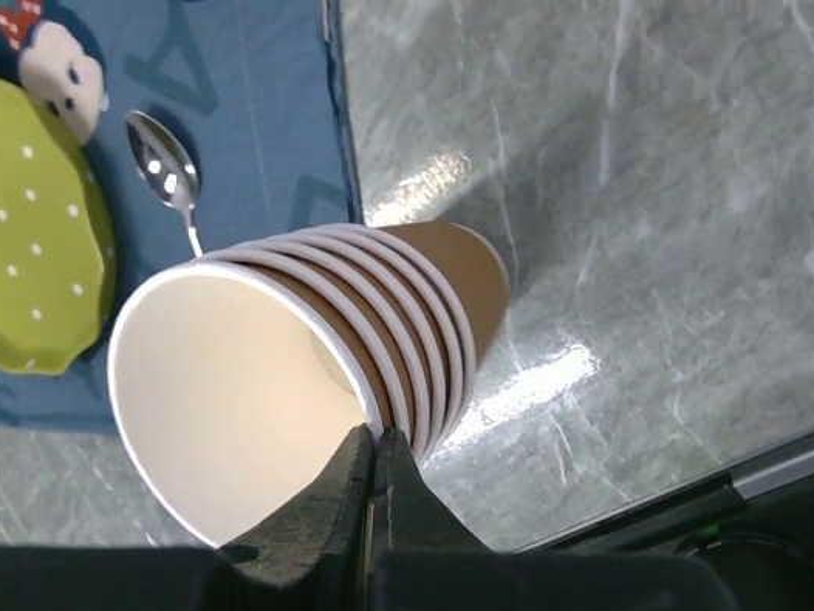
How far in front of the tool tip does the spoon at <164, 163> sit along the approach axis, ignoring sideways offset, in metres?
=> About 0.203 metres.
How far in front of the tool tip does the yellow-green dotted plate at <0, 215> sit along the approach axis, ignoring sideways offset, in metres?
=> About 0.240 metres.
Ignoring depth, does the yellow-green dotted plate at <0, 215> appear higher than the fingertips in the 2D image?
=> Yep.
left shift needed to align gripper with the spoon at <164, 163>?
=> Yep
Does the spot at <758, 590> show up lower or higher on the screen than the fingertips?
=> The spot at <758, 590> is lower in the shot.
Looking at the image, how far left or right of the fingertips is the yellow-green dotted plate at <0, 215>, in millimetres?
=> Approximately 252 millimetres to the left.
